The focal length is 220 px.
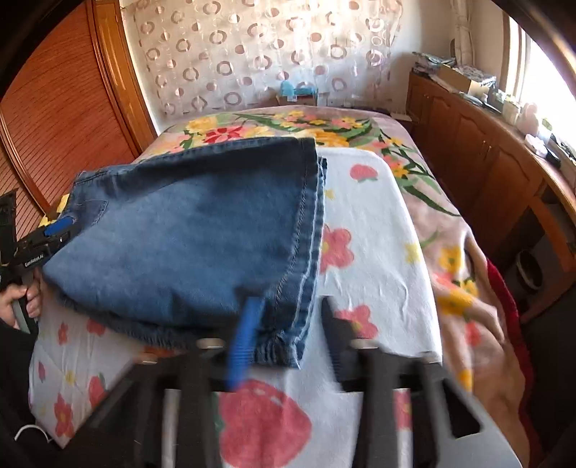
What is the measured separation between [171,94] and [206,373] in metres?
2.298

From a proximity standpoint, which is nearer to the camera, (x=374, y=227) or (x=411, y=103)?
(x=374, y=227)

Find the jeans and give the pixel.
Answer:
(187,234)

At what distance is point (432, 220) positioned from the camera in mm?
463

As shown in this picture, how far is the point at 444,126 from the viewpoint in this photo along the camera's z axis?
1.083 m

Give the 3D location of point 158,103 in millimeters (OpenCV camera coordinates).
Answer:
(-1197, -1382, 1588)

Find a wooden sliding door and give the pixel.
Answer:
[64, 100]

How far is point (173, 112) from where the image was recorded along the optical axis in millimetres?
1683

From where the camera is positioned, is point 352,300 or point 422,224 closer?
point 352,300

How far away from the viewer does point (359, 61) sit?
4.117ft

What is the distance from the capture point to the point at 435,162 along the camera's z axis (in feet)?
4.249

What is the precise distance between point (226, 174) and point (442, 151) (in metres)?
1.609

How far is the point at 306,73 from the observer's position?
4.689 feet

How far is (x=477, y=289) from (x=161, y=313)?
20.86 inches

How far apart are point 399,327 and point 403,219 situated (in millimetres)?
105

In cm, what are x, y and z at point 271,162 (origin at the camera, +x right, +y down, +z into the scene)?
(-1.3, -8.4, 21.0)

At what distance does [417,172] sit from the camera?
0.636 metres

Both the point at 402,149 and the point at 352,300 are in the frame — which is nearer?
the point at 352,300

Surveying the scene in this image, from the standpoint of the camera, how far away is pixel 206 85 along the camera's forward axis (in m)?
1.499
